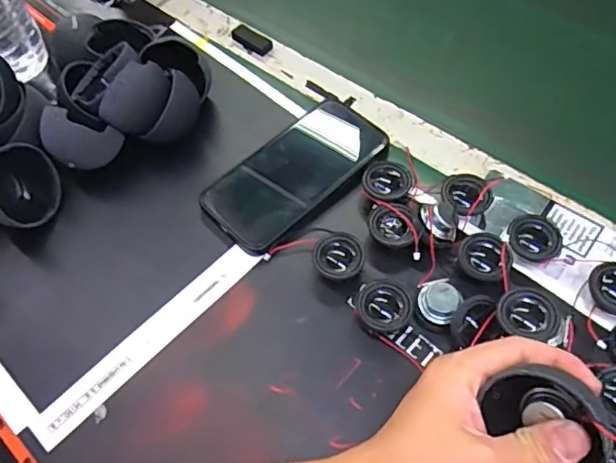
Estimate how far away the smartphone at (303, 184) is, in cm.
44.1
